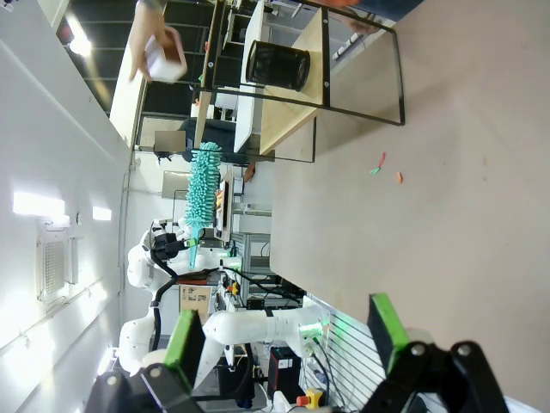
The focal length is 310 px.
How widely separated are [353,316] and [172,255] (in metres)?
0.682

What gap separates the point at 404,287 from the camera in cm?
47.3

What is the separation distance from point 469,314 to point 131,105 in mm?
5721

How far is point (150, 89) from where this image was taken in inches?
199.59

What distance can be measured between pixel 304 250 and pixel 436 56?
640 mm

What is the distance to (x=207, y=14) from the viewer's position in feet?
16.892

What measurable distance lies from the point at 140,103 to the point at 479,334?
5832mm

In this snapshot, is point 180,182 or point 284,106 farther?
point 180,182

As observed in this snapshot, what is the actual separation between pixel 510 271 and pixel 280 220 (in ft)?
2.970

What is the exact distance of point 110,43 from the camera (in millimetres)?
4399

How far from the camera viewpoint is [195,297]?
10.541 feet

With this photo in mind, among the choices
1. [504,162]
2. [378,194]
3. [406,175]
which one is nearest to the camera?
[504,162]

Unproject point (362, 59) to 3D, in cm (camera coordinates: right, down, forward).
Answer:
(19.7, -34.6, 62.5)

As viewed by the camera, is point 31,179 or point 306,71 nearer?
point 306,71

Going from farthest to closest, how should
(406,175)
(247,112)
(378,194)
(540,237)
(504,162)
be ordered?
(247,112)
(378,194)
(406,175)
(504,162)
(540,237)

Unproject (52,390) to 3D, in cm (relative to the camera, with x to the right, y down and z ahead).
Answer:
(-221.6, 176.6, 211.9)

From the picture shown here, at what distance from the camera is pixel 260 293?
250.7 centimetres

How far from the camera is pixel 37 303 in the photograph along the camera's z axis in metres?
2.112

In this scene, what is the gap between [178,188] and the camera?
538.7 centimetres

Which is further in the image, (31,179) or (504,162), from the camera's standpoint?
(31,179)

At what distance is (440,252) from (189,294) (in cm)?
317.1

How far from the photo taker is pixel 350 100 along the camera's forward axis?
0.682m

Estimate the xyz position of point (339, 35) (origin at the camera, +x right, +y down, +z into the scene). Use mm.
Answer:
(481, -1318, 2014)
